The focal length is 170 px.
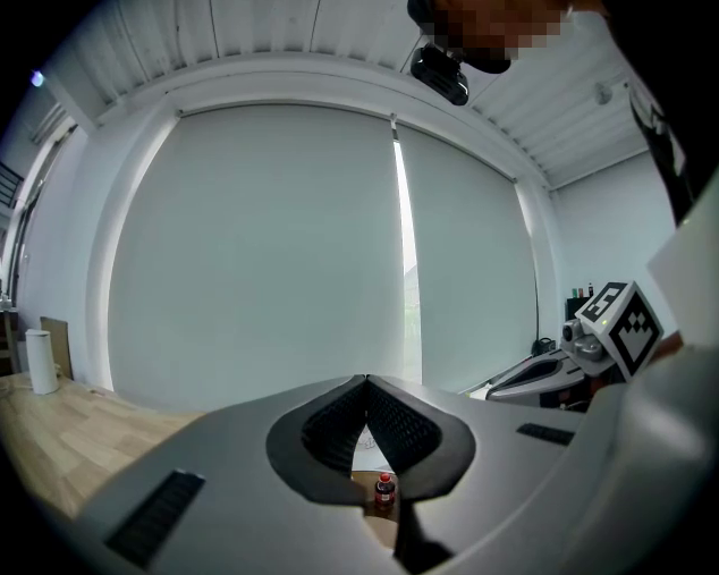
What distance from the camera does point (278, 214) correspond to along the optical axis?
2.543 feet

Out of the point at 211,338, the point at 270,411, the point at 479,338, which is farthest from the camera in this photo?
the point at 479,338

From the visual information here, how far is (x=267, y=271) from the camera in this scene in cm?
73.9

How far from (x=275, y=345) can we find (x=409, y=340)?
2.347ft

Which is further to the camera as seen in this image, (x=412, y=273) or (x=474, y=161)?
(x=474, y=161)

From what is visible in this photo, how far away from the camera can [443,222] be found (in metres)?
1.01

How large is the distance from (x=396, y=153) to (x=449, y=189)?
1.537 feet

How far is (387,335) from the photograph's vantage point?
0.89m

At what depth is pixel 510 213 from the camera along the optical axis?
4.393ft

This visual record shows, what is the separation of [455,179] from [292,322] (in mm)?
1521

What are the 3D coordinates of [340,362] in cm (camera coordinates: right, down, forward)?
(-9.4, 37.2, 80.3)

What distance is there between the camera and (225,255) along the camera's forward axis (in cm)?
68.4

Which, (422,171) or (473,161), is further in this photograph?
(473,161)

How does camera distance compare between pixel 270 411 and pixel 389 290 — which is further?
pixel 389 290

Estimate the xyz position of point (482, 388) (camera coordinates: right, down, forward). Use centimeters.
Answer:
(98.4, 81.1, 106.0)

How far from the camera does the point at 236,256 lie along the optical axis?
701mm

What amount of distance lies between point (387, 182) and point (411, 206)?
8.97 inches

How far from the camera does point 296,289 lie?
77.4 cm

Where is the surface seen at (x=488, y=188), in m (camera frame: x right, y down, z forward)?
(1.217, -0.952, 1.257)

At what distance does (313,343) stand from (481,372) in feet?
3.83

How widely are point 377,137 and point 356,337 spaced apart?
1.35 meters

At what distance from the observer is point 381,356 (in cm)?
87.3

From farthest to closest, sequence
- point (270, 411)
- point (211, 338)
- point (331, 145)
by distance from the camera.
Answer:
1. point (331, 145)
2. point (211, 338)
3. point (270, 411)
